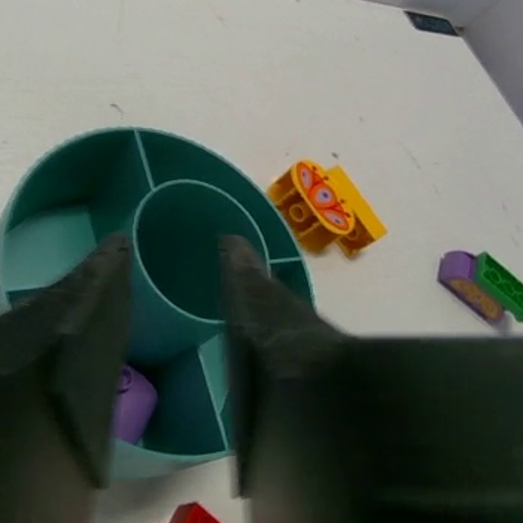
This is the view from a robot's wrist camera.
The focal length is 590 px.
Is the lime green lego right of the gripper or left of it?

Pretty sure it's right.

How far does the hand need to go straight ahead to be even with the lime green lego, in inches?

Something like 6.4 inches.

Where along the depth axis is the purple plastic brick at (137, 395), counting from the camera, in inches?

The depth is 9.4 inches.

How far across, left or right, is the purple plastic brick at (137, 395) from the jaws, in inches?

0.7 inches left, approximately.

